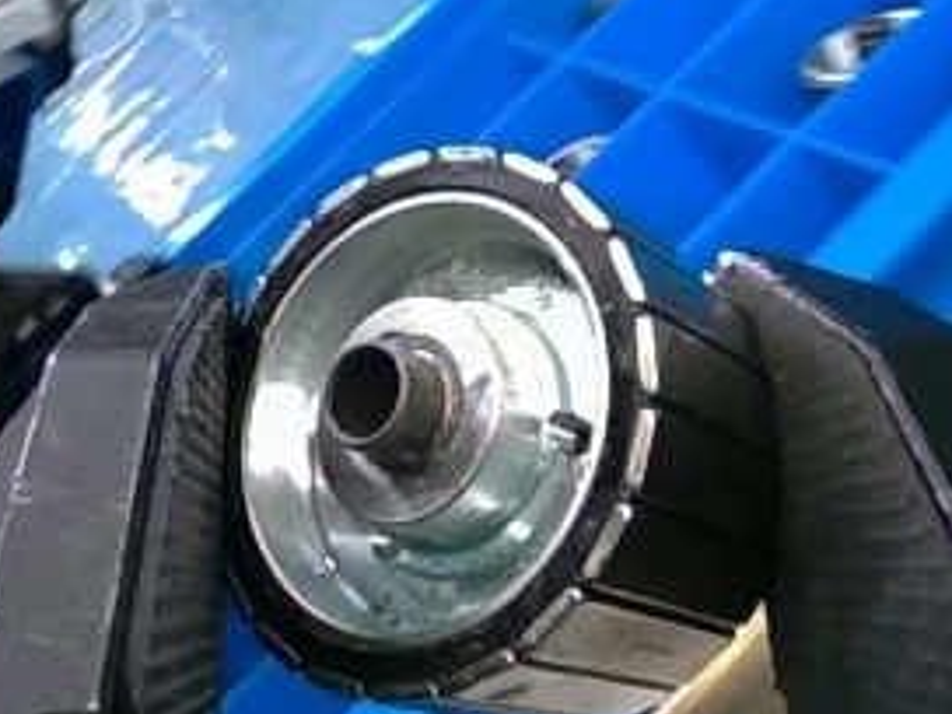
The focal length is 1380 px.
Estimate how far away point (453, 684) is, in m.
0.08
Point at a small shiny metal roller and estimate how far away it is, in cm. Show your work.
Location: (841, 54)
Edge pixels: (808, 87), (885, 10)
Apparent size = sqrt((885 - 808)**2 + (87 - 10)**2) = 109 px
Physical size ~ 2.2 cm
Distance from the camera = focal length * physical size / apparent size = 1380 * 2.2 / 109 = 27.9 cm
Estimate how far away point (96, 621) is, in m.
0.06
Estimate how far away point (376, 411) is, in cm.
9.3
